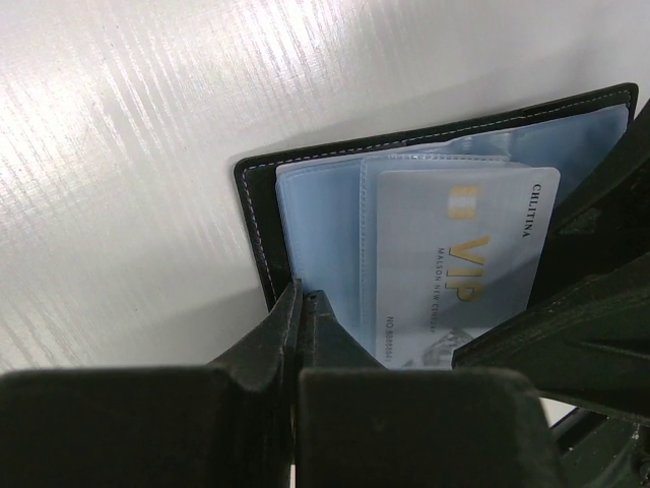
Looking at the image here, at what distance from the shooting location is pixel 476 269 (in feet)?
0.44

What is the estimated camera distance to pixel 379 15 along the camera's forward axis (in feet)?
0.46

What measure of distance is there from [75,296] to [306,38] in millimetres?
113

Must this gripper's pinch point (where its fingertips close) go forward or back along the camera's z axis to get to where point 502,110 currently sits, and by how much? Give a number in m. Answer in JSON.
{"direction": "forward", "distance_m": 0.023}

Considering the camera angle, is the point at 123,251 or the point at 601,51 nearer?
the point at 123,251

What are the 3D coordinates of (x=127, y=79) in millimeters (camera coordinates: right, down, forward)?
(-59, -50, 116)

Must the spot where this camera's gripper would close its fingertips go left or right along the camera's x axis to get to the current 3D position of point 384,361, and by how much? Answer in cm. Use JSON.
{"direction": "right", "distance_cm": 2.9}

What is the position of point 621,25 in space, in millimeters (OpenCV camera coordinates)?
(139, -106, 187)

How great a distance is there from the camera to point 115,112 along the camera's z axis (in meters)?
0.12

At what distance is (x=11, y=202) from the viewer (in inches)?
4.43

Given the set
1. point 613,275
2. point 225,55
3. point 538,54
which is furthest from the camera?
point 538,54

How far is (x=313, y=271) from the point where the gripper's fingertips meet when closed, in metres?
0.01

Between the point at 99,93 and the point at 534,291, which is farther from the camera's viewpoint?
the point at 534,291

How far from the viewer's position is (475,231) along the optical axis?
0.414ft

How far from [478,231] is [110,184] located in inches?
4.56

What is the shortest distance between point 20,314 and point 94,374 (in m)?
0.12

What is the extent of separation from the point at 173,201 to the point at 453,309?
10.4 cm

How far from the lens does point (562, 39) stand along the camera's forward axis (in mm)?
175

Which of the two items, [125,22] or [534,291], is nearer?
[125,22]

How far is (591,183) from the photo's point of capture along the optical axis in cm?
12.6

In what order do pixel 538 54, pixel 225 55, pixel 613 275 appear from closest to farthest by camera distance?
pixel 613 275, pixel 225 55, pixel 538 54

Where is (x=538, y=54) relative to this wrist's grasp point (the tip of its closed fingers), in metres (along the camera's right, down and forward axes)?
(0.099, -0.104, 0.023)

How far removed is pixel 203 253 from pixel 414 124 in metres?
0.09

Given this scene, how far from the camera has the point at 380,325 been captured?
14.8 centimetres

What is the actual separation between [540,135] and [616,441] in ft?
0.88

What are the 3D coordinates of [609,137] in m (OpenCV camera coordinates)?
(0.104, -0.041, 0.145)

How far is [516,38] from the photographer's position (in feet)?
0.54
